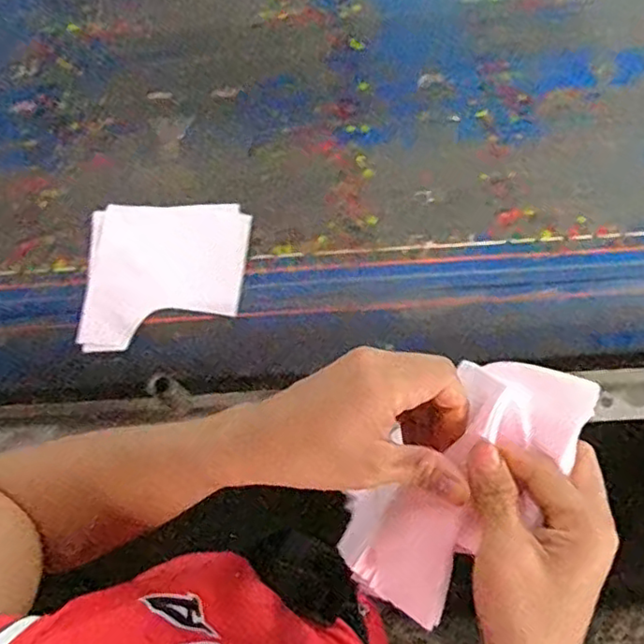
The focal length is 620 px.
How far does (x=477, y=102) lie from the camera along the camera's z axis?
2.277ft

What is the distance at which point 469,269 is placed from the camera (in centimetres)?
62.2

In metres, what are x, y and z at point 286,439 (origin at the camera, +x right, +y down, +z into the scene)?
(-0.019, 0.065, 0.338)

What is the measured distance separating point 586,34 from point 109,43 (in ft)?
1.826

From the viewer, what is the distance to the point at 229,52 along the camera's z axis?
0.741 m

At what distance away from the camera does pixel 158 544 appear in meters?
0.536

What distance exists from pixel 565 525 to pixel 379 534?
4.72 inches

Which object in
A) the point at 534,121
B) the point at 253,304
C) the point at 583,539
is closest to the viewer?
the point at 583,539

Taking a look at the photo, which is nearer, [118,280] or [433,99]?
[118,280]

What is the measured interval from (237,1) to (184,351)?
0.447m

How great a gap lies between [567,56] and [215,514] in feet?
2.057

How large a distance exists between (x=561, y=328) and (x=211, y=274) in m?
0.349

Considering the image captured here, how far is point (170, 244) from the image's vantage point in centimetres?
63.6

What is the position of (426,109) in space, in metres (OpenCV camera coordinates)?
(0.116, -0.233, 0.696)

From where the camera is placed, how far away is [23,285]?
0.646m

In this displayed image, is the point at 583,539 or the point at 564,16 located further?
the point at 564,16

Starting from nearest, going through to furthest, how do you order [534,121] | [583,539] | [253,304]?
1. [583,539]
2. [253,304]
3. [534,121]

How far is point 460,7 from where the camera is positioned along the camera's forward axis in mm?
748

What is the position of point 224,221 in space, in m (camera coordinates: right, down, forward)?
(-0.100, -0.103, 0.650)

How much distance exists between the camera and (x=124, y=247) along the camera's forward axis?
2.086 ft

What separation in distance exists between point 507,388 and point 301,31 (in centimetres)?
56.2

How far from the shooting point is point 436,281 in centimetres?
61.9
